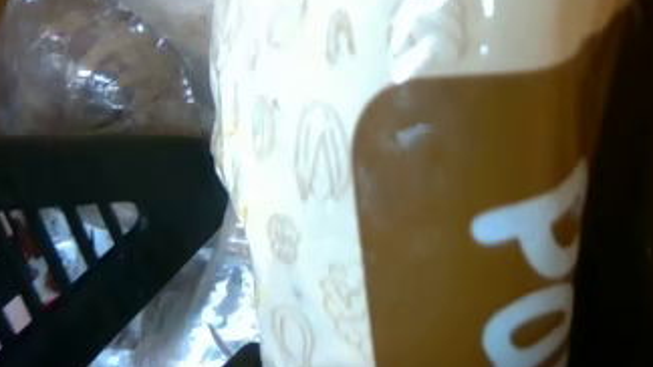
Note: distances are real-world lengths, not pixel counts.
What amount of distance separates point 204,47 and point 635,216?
7.4 cm

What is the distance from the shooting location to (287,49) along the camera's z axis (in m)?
0.06

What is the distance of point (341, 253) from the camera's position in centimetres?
6.2

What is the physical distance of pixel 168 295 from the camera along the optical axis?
12.8 centimetres

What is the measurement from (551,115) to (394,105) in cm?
1.3

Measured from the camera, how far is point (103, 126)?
0.13 m

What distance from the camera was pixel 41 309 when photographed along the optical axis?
0.366ft

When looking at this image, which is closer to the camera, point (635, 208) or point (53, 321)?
point (635, 208)

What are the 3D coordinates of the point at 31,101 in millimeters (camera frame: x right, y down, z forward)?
(-55, -16, 129)

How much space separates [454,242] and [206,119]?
74mm

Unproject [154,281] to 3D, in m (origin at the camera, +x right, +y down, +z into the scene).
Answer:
(-0.030, 0.017, 0.122)

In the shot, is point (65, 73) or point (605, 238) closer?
point (605, 238)

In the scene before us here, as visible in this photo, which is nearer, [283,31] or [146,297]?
[283,31]

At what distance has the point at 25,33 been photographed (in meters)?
0.12

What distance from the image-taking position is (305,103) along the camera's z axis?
0.200 ft

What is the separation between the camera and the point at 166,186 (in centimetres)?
11.8

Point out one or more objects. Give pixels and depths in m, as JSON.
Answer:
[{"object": "bag", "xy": [450, 184], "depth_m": 0.055}]

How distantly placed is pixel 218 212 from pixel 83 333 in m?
0.03
